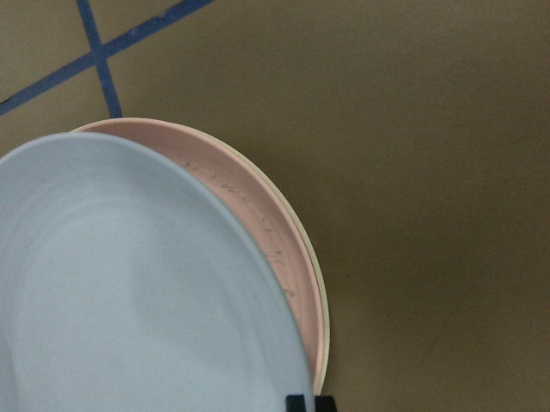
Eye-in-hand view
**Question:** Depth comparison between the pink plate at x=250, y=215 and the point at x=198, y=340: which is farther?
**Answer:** pink plate at x=250, y=215

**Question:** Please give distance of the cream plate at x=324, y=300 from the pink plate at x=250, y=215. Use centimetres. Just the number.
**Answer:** 6.2

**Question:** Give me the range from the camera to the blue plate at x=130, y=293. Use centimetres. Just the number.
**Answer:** 19.5

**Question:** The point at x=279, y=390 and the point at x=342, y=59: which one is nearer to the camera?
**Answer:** point at x=279, y=390

